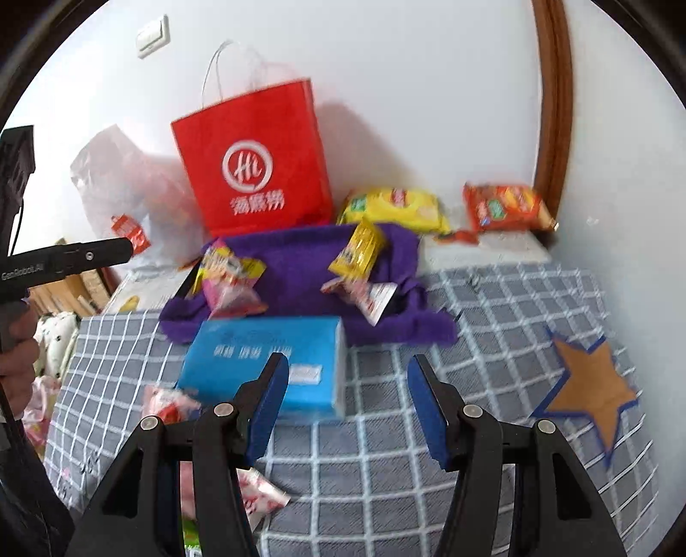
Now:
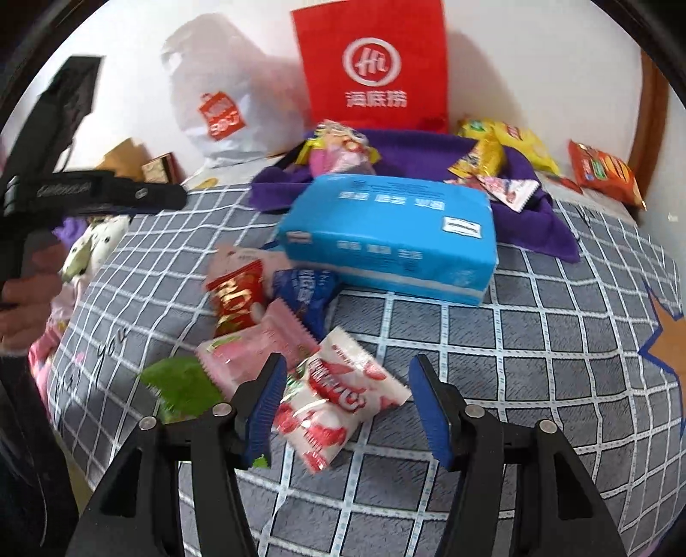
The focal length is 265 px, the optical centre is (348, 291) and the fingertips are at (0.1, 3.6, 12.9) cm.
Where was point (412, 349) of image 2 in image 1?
[290, 463]
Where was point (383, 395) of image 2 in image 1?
[269, 500]
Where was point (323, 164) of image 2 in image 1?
[211, 295]
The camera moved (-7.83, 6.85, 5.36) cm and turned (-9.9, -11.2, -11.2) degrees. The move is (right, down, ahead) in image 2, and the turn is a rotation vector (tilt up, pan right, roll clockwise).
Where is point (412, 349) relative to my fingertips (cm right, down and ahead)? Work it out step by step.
Same point in image 1: (290, 463)
Lens distortion: too large to triangulate
Estimated depth ≈ 17.2 cm
Right of the camera ≈ 4.3 cm
Down from the camera ≈ 3.9 cm
From the fingertips = (right, down, depth) - fingertips = (4.3, 3.9, 17.2) - (0.1, 3.6, 12.9) = (4.2, 0.3, 4.3) cm
Between the fingers? no
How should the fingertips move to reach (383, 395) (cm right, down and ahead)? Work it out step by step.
Same point in image 1: (269, 500)
Lens distortion: too large to triangulate
Estimated depth ≈ 14.3 cm
Right of the camera ≈ 2.0 cm
Down from the camera ≈ 6.0 cm
From the fingertips = (right, down, depth) - fingertips = (2.0, 6.0, 14.3) - (0.1, 3.6, 12.9) = (1.9, 2.4, 1.4) cm
Between the fingers? no
